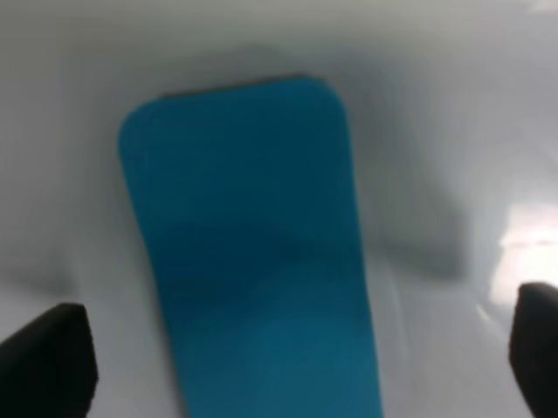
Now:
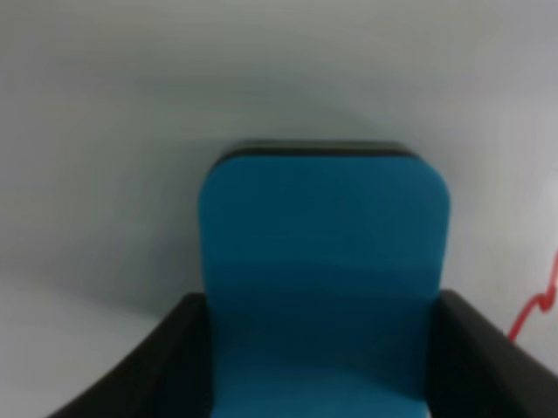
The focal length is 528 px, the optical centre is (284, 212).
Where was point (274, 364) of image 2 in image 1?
on the gripper
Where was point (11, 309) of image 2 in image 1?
out of view
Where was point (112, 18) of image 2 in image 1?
out of view
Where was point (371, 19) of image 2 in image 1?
out of view
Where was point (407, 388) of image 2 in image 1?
on the gripper
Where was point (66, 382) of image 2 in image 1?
out of view
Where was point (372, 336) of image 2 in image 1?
on the gripper
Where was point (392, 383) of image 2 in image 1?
on the gripper
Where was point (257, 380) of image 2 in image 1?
on the gripper
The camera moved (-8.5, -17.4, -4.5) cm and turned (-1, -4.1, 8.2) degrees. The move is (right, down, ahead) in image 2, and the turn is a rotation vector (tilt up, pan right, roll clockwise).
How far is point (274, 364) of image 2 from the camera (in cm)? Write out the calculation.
In image 1: it moves with the camera, so can't triangulate
Depth by eye: about 9.0 cm
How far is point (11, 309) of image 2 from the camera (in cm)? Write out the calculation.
In image 1: out of view, so can't triangulate
Depth by eye: about 13.8 cm
